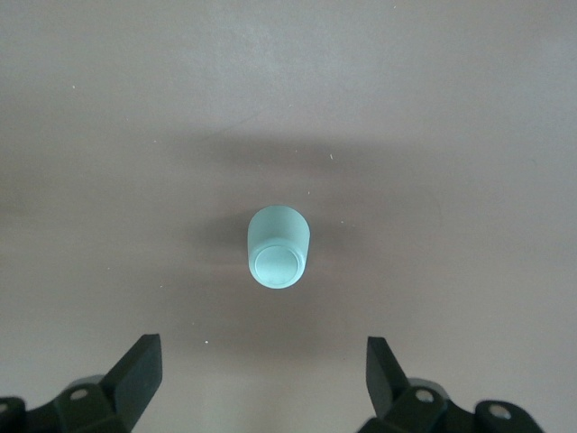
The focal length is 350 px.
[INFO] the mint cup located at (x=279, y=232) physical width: 6.3 cm.
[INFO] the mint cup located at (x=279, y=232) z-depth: 35.2 cm.
